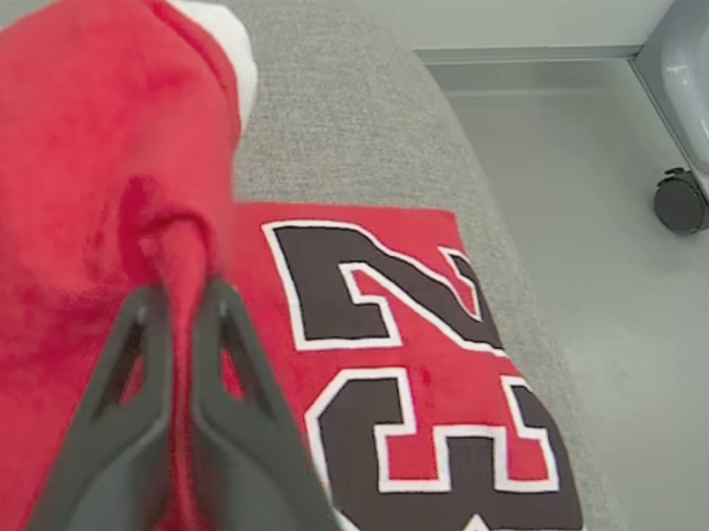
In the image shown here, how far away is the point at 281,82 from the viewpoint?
1.036 ft

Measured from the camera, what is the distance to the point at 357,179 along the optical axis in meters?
0.293

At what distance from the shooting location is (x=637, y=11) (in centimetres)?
85.0

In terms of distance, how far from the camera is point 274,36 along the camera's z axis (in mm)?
334

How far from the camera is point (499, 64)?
0.854 meters

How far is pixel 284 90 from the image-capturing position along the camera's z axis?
0.314m
